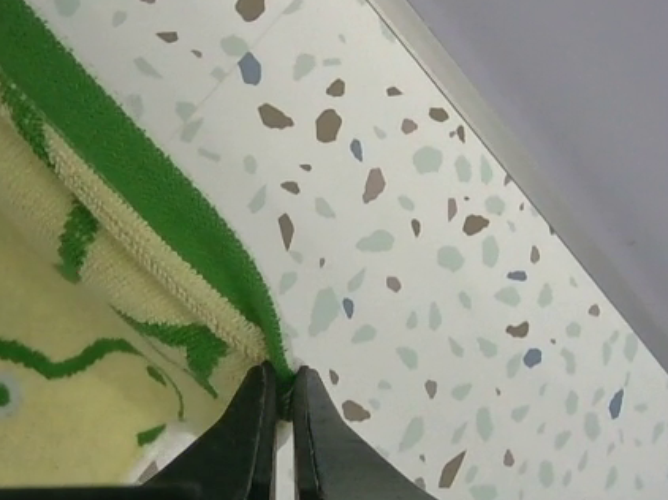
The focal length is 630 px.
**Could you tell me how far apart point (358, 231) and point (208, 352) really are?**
20.4 centimetres

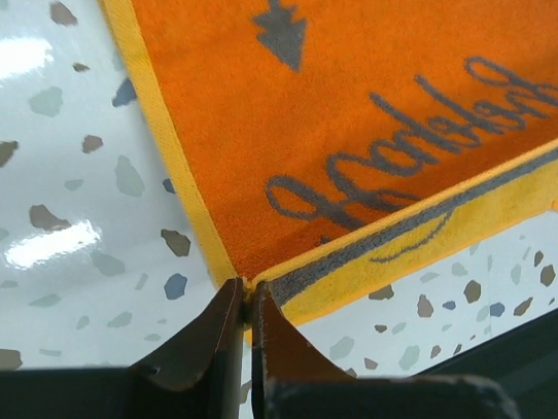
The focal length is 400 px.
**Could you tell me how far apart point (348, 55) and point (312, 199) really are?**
7.6 centimetres

